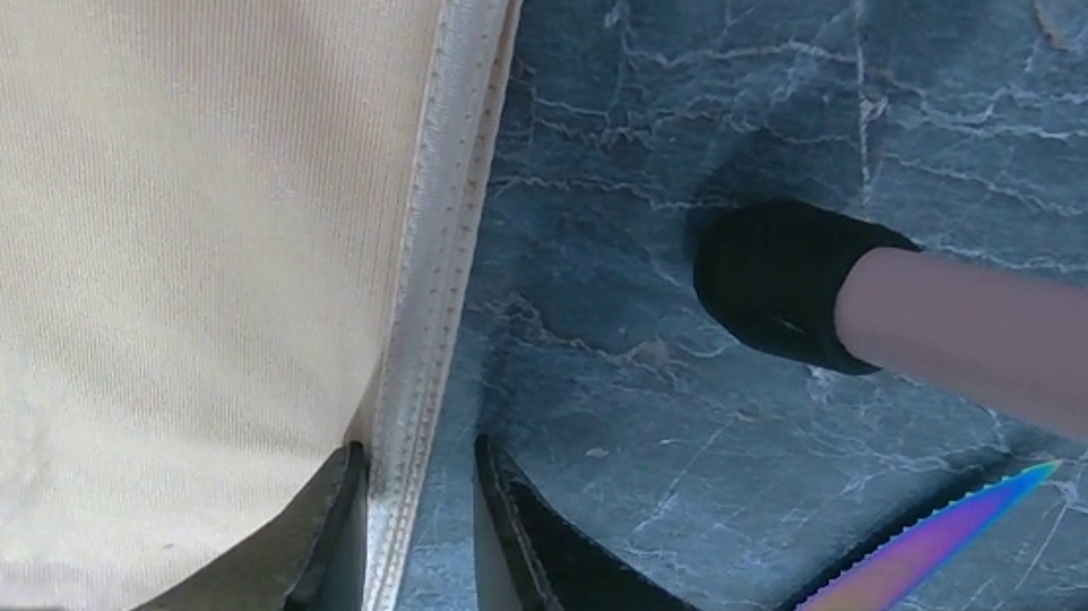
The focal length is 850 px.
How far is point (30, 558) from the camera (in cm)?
17.3
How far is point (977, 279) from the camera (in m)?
0.085
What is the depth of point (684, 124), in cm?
11.1
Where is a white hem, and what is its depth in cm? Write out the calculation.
Location: (435, 285)
Edges: (398, 293), (463, 306)
Span in pixels = √((463 - 398)² + (306 - 293)²) = 66 px
Actual span ≈ 1.0 cm
Depth = focal length × actual span / span in pixels = 850 × 1.0 / 66 = 12.9 cm
